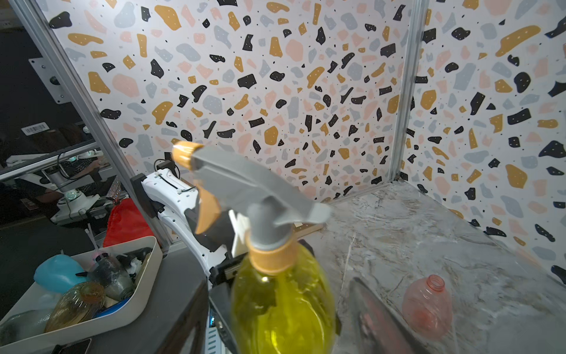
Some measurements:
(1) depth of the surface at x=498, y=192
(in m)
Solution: ~0.570 metres
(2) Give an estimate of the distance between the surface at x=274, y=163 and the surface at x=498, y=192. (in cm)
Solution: ~68.7 centimetres
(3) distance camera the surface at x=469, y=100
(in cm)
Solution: ~58.2 centimetres
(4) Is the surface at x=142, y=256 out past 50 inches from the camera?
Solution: no
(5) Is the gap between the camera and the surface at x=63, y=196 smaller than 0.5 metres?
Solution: no
